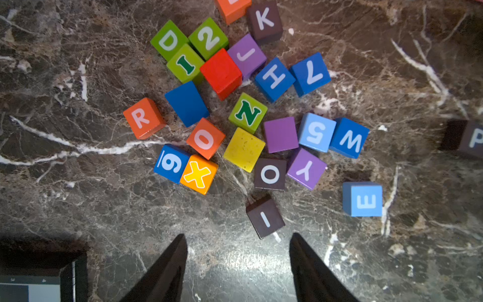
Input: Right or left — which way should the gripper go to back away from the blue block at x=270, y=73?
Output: left
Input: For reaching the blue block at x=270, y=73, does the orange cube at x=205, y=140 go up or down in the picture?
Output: up
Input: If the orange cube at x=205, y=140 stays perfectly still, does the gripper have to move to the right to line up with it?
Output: no
